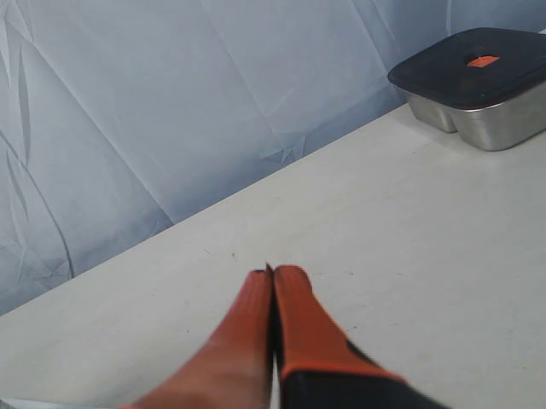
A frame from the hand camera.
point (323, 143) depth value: 30.6 in
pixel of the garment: not in this picture
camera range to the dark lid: 19.3 in
